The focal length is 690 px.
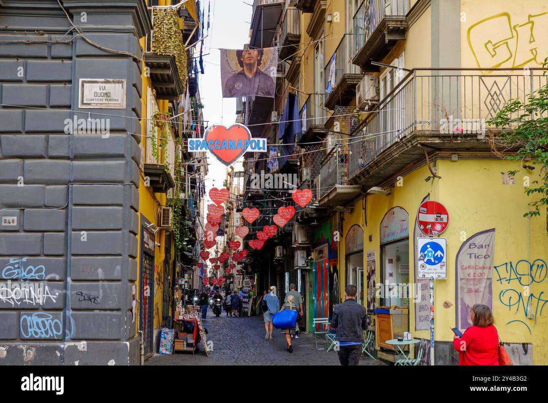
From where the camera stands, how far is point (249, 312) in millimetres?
43219

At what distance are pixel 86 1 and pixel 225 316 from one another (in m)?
34.2

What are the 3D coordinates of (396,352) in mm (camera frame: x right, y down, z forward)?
(2712, 3335, 15289)

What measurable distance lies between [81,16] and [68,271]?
4.44m

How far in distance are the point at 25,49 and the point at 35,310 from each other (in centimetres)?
453

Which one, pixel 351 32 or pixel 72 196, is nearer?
pixel 72 196

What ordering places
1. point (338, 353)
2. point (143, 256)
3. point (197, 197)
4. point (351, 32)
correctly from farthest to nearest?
point (197, 197)
point (351, 32)
point (143, 256)
point (338, 353)

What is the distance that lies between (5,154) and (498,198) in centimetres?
924

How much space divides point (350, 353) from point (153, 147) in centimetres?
790

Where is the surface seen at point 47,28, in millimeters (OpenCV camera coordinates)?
(-3994, -3049, 12234)

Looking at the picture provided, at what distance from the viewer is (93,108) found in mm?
12047

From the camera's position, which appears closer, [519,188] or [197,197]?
[519,188]

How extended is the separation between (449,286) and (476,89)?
4011 mm

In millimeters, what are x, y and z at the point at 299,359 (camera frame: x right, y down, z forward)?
(628, 3899, 17062)

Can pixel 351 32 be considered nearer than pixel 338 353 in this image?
No

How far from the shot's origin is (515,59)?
14.1 metres

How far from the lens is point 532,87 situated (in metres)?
13.7

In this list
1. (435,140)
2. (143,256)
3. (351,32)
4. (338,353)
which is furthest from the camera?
(351,32)

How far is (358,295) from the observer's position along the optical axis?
20594mm

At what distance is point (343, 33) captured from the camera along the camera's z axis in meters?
22.8

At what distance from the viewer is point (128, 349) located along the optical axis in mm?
11555

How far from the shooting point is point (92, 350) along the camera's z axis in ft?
37.7

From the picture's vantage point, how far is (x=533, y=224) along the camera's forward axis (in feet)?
44.1
